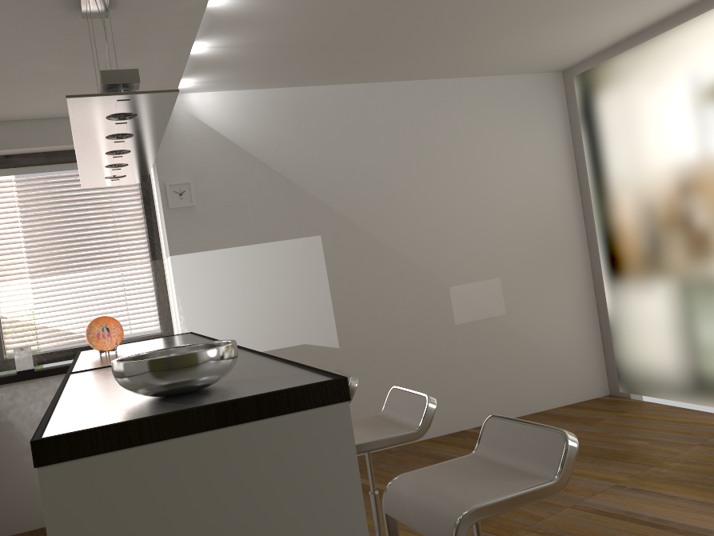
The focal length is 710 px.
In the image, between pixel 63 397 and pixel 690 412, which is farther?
pixel 690 412

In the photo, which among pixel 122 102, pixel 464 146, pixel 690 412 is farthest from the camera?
pixel 464 146

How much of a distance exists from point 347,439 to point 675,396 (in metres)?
4.44

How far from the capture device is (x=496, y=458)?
2128mm

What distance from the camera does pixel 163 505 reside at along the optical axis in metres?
1.45

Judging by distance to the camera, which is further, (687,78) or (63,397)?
(687,78)

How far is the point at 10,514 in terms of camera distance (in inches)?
178

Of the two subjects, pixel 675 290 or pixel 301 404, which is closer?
pixel 301 404

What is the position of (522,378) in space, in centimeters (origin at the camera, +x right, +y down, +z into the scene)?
(133, 89, 573)

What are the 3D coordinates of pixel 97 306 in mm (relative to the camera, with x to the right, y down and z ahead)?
(-1827, 273, 4956)

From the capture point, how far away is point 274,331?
5.06 meters

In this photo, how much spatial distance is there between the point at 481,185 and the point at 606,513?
9.49 ft

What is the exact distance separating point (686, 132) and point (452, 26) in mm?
1816

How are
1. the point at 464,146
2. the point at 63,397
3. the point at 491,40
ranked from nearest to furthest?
the point at 63,397 < the point at 491,40 < the point at 464,146

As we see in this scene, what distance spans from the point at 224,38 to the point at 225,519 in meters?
3.11

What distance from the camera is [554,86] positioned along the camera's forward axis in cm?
598

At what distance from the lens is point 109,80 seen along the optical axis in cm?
214

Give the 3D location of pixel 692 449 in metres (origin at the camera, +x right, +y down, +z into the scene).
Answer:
(2.01, 1.09, 4.29)

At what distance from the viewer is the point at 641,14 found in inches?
186

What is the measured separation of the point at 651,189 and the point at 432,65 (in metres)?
1.84

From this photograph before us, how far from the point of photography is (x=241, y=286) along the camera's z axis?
4.99 meters

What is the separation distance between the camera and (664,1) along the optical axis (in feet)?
14.8

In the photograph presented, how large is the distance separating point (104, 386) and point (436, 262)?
3.66 meters
